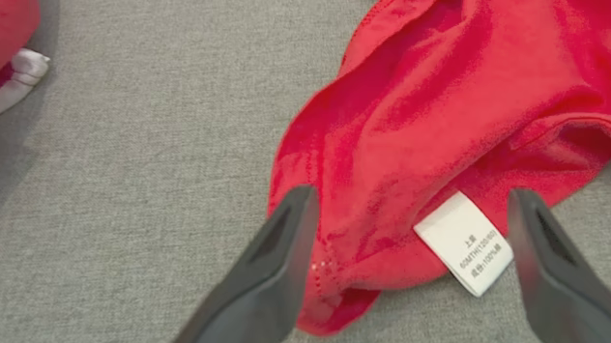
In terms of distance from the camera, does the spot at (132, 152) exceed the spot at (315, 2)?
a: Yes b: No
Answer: b
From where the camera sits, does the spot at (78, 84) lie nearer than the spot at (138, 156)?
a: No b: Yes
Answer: a
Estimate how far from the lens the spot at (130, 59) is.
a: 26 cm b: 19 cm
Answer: a
